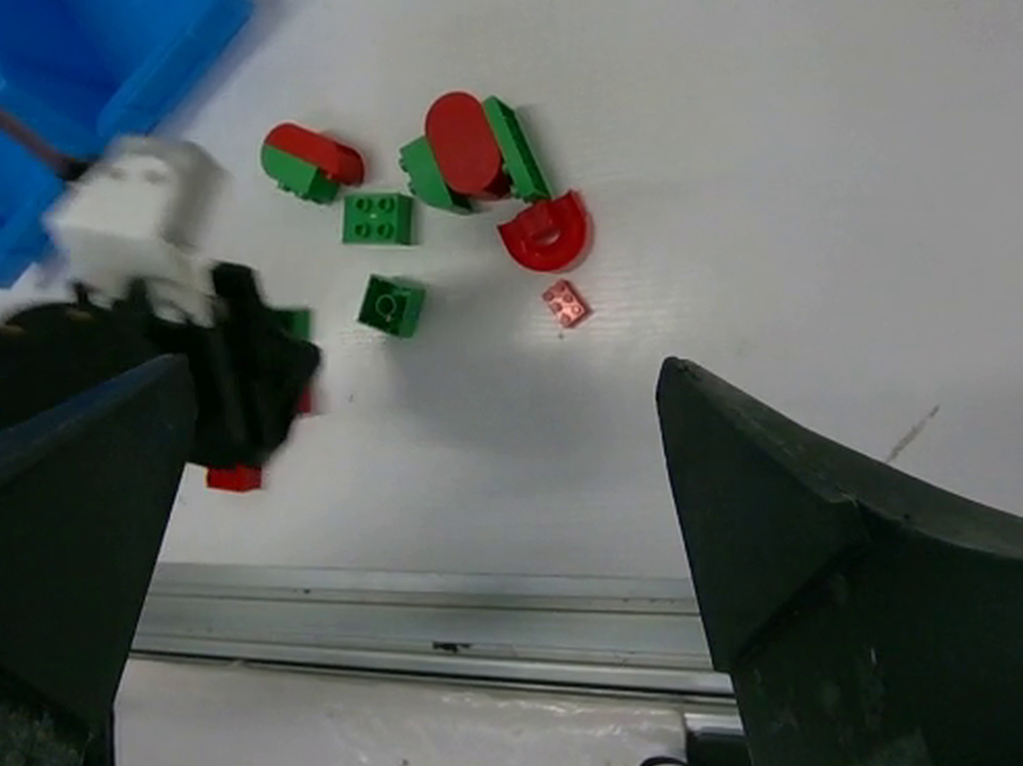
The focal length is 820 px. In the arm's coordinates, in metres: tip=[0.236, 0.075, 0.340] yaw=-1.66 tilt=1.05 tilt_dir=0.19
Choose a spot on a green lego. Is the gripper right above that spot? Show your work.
Green lego: at (530, 185)
Spot straight below the gripper: (709, 368)
Offset right in the picture ~ -0.089 m
Offset up in the picture ~ 0.101 m
Picture right, in the arm's axes = (cos(yaw), sin(yaw)) = (cos(-1.66), sin(-1.66)) = (-0.089, -0.996)
Picture up, in the arm's axes = (-sin(yaw), cos(yaw)) = (0.996, -0.089)
Move = offset right * picture right + offset up * picture up = -0.089 * (-0.089, -0.996) + 0.101 * (0.996, -0.089) = (0.109, 0.080) m
Target = tip + move = (0.236, 0.075) + (0.109, 0.080) = (0.345, 0.155) m
Length of the move = sqrt(0.109**2 + 0.080**2) = 0.135 m
Lined up (within 0.02 m)? 0.135 >= 0.02, so no
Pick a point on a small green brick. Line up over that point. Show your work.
Small green brick: at (378, 216)
Spot straight below the gripper: (709, 368)
Offset right in the picture ~ -0.193 m
Offset up in the picture ~ 0.093 m
Picture right, in the arm's axes = (cos(yaw), sin(yaw)) = (cos(-1.66), sin(-1.66)) = (-0.089, -0.996)
Picture up, in the arm's axes = (-sin(yaw), cos(yaw)) = (0.996, -0.089)
Move = offset right * picture right + offset up * picture up = -0.193 * (-0.089, -0.996) + 0.093 * (0.996, -0.089) = (0.110, 0.184) m
Target = tip + move = (0.236, 0.075) + (0.110, 0.184) = (0.346, 0.259) m
Length of the move = sqrt(0.110**2 + 0.184**2) = 0.214 m
Lined up to begin with (within 0.02 m)? 0.214 >= 0.02, so no
